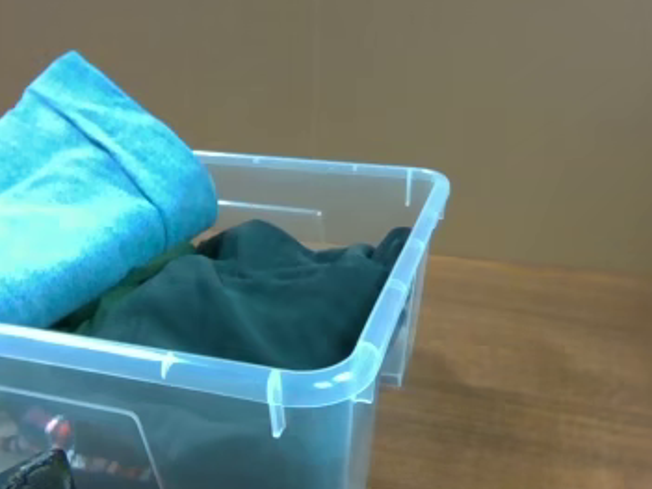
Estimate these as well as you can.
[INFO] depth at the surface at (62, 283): 34 cm
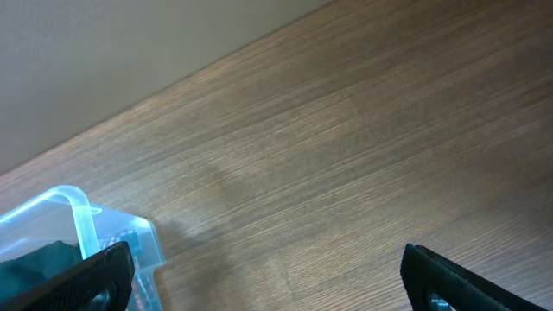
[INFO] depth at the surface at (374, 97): 37 cm
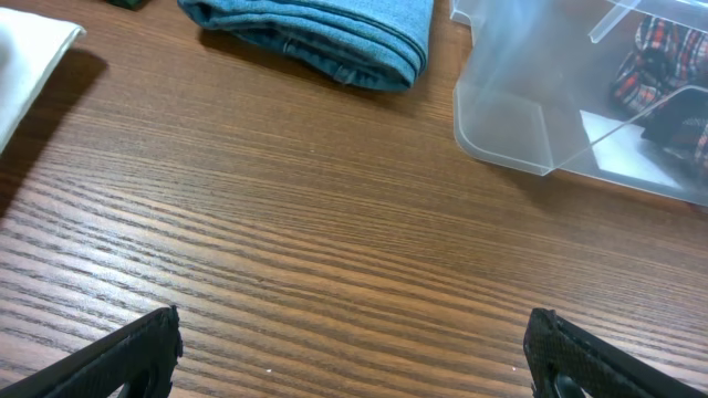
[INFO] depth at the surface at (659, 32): 16 cm
